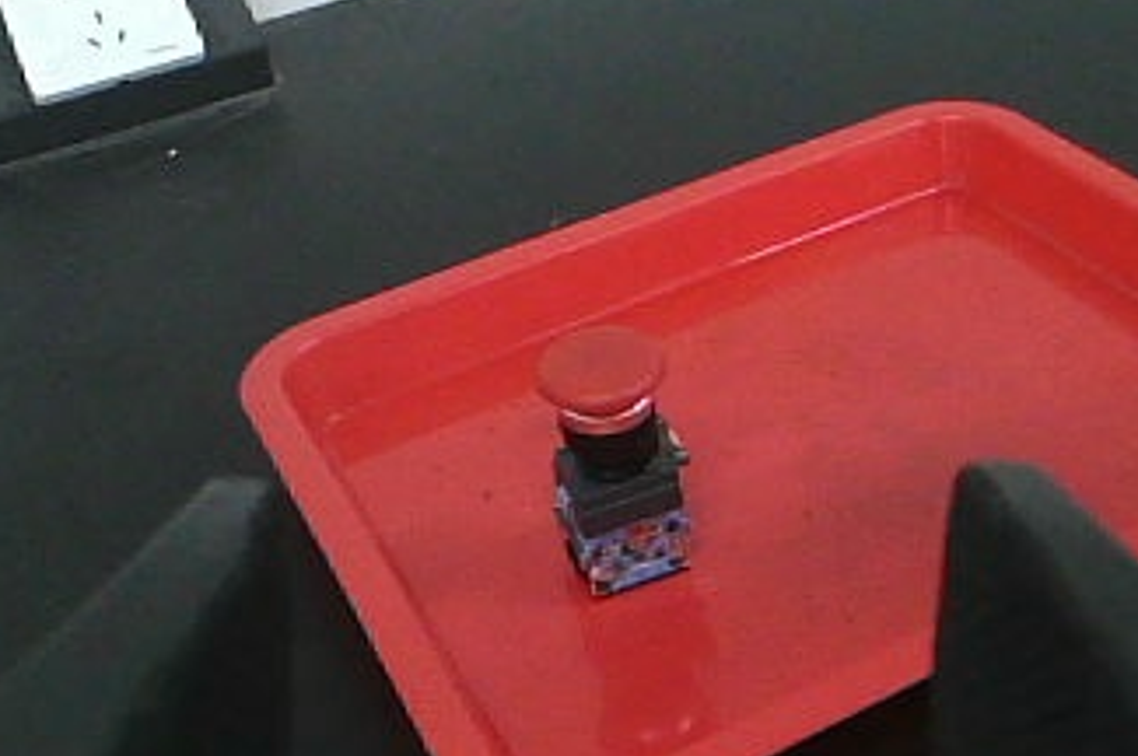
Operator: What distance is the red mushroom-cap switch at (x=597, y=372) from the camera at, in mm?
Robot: 504
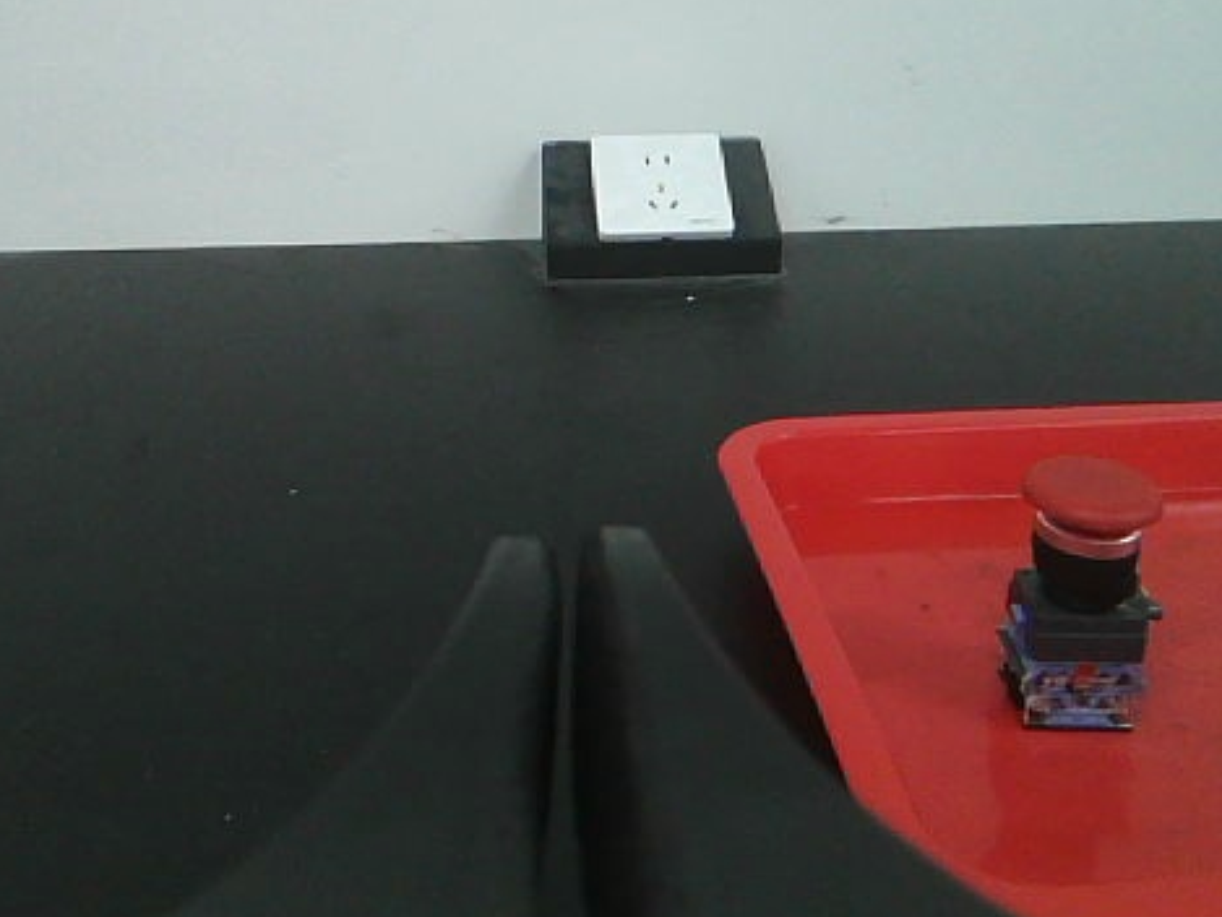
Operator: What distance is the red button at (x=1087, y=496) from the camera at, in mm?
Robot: 372
